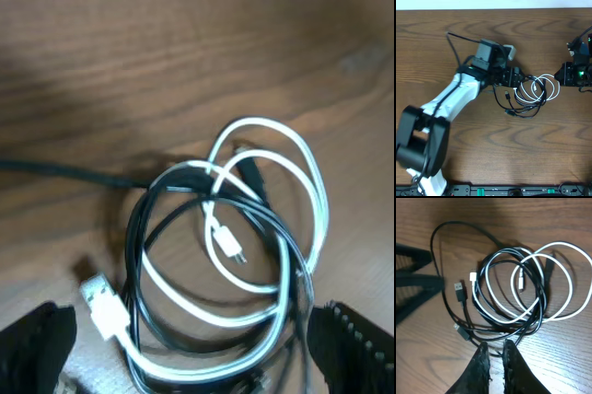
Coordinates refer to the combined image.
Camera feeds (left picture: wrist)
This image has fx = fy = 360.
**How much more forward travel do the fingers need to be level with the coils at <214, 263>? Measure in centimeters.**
approx. 9.7 centimeters

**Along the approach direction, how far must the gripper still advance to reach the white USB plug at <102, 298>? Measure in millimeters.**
approx. 51 millimeters

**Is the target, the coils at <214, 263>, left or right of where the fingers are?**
right

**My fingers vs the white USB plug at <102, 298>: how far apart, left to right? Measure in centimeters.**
4.0 centimeters left

